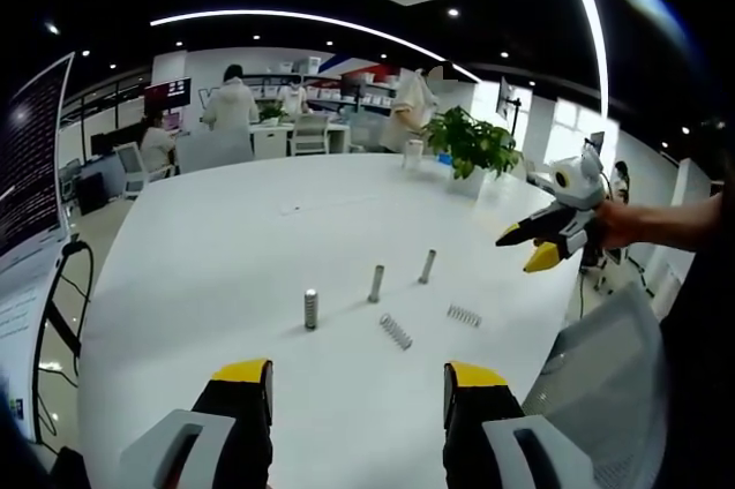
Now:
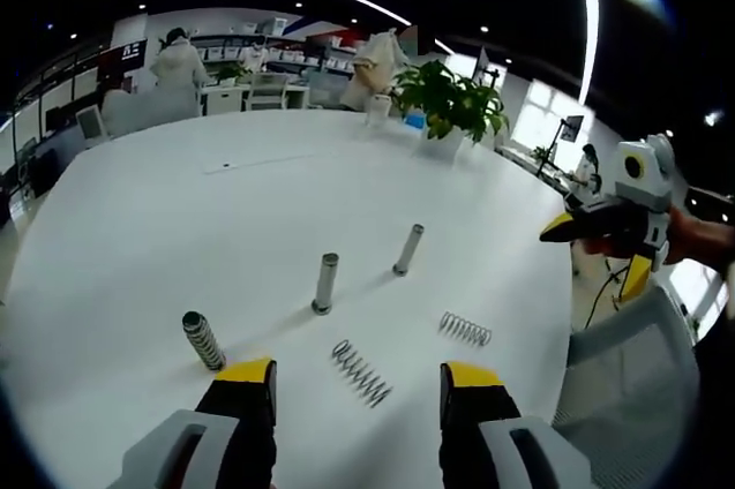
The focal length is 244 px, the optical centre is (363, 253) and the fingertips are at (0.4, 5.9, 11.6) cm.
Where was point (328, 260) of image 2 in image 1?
[379, 269]
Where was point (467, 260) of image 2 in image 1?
[476, 274]
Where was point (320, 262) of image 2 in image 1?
[373, 271]
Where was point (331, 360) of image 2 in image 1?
[379, 326]
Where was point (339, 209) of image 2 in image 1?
[385, 241]
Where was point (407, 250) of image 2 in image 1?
[427, 268]
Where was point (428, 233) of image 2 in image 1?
[448, 256]
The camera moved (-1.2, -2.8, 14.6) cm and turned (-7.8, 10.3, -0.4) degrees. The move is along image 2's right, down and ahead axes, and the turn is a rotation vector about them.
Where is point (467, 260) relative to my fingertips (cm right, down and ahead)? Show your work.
Same point in image 1: (476, 274)
Lens distortion: too large to triangulate
Depth ≈ 31.5 cm
Right of the camera ≈ 14.4 cm
Down from the camera ≈ 0.9 cm
Offset = (right, down, depth) − fingertips = (14.4, 0.9, 31.5) − (0.4, 5.9, 11.6) = (14.0, -5.0, 19.9) cm
Between the fingers? no
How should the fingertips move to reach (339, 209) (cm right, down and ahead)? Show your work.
Same point in image 1: (385, 241)
Lens distortion: small
Without the rotation = (385, 241) rotated by (7.8, -10.3, 0.4) degrees = (341, 207)
Parallax in x = 341 − 339 = 2 px, too small to triangulate
Depth ≈ 33.6 cm
Right of the camera = (x − centre x) × depth / focal length = (339 − 363) × 33.6 / 244 = -3.3 cm
Down from the camera = (y − centre y) × depth / focal length = (209 − 253) × 33.6 / 244 = -6.1 cm
Offset = (right, down, depth) − fingertips = (-3.3, -6.1, 33.6) − (0.4, 5.9, 11.6) = (-3.7, -12.0, 22.0) cm
Between the fingers? no
